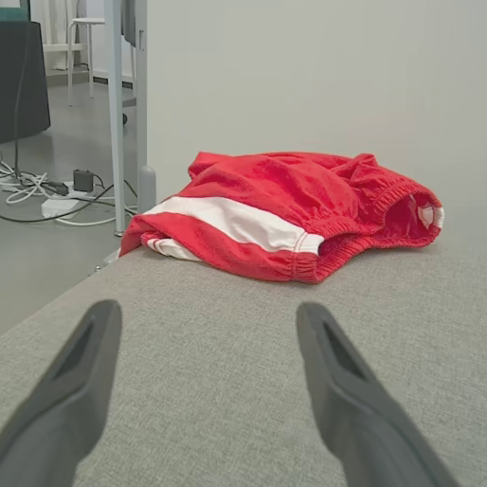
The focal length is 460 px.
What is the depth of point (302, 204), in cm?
40.7
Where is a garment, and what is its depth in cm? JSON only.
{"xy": [282, 215], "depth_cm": 37.6}
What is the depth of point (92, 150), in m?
1.929
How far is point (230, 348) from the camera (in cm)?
30.2
